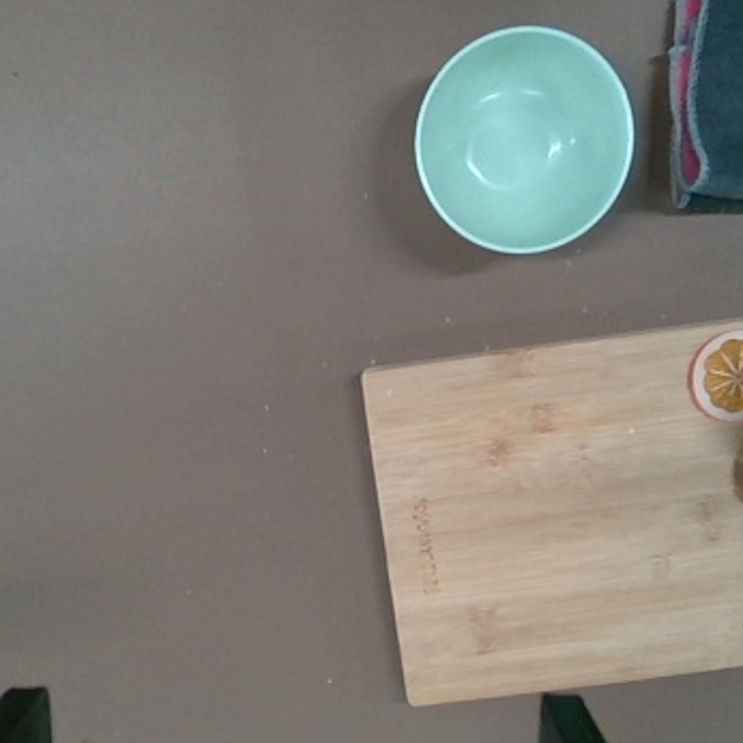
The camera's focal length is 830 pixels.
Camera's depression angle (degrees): 81
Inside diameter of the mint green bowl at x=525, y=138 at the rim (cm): 11.0
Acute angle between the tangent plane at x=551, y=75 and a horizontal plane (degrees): 50
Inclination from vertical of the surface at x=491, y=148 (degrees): 83
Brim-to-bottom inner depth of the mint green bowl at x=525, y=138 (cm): 3.9
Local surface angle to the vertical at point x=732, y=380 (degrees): 87
